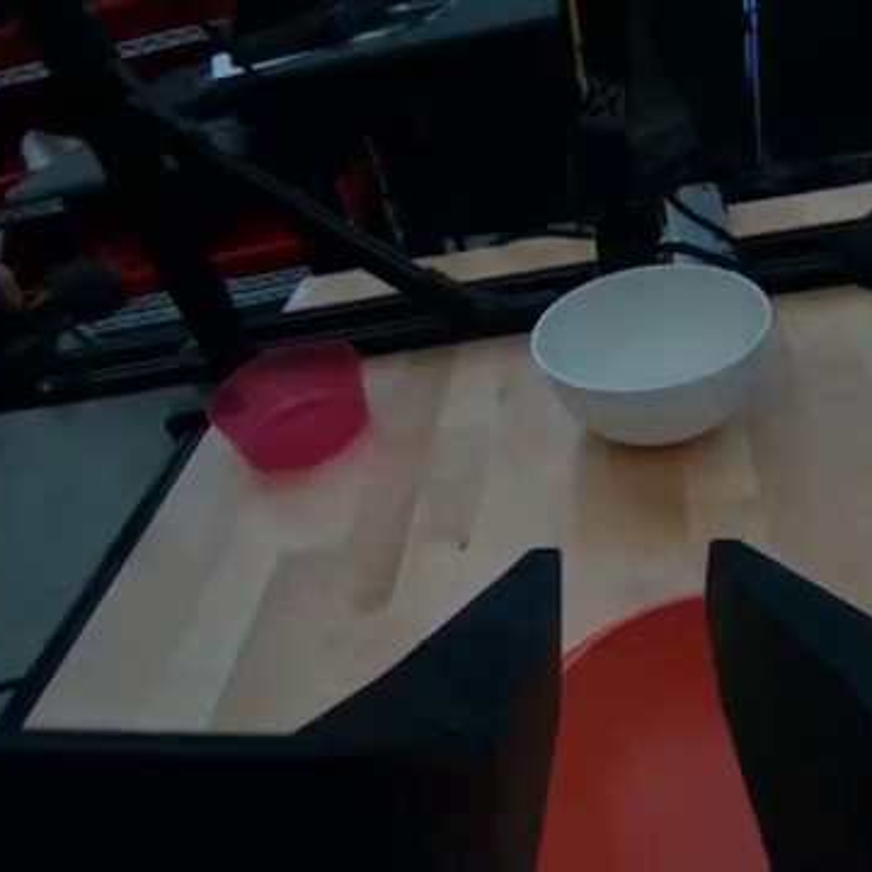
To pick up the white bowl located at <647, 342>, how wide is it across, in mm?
Probably around 141 mm.

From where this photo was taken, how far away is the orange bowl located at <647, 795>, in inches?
That's 12.1 in.

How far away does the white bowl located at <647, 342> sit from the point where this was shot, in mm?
I'd say 555 mm.

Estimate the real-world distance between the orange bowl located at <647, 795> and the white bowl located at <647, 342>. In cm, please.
The distance is about 32.6 cm.

